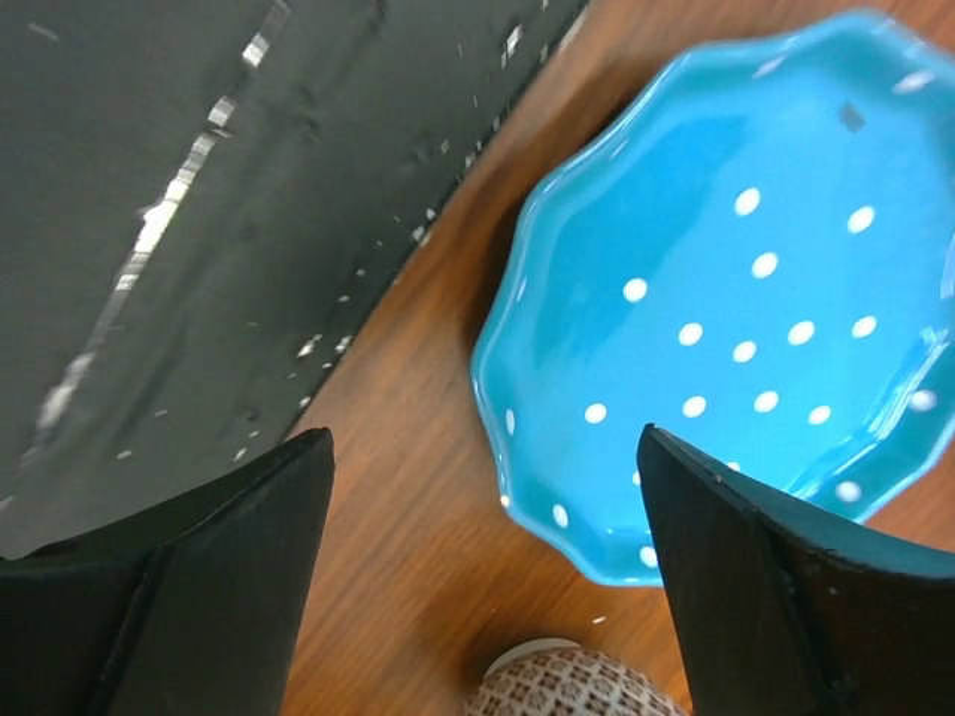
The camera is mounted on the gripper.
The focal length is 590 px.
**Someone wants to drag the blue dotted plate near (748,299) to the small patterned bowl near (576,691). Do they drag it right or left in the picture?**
left

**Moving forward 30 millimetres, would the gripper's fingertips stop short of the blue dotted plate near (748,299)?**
Yes.

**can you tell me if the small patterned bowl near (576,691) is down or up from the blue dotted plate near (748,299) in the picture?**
down

